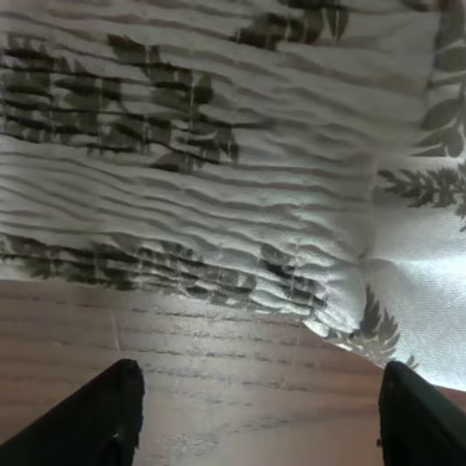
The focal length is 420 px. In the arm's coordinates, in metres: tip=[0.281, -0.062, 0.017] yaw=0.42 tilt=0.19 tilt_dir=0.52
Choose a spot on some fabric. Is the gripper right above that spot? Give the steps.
Fabric: at (188, 172)
Where the gripper would land: (232, 306)
Gap right in the image ≈ -0.010 m
Gap up in the image ≈ 0.041 m
Image right, in the arm's axes = (cos(yaw), sin(yaw)) = (cos(0.42), sin(0.42)) = (0.913, 0.408)
Image up, in the arm's axes = (-sin(yaw), cos(yaw)) = (-0.408, 0.913)
Move = gap right × image right + gap up × image up = -0.010 × (0.913, 0.408) + 0.041 × (-0.408, 0.913) = (-0.026, 0.033) m
Target = tip + move = (0.281, -0.062) + (-0.026, 0.033) = (0.255, -0.029) m
Distance to move = √((-0.026)² + 0.033²) = 0.042 m
Lined up (within 0.02 m)? 0.042 ≥ 0.02, so no
